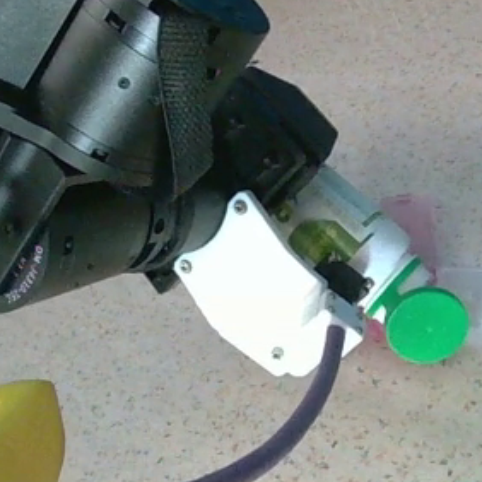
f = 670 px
How wide is the green cap, for grasping purposes (centimetres)? Roughly 3.9 cm
What's the length of the vector from the pink-tinted vial seen at (414,214) to the green cap seen at (428,325) (centimetres)? Roughly 13.1 cm
How far does the camera sit from the green cap (centimetres)? Roughly 30.7 cm
distance from camera to the pink-tinted vial (centimetres)? Roughly 42.9 cm
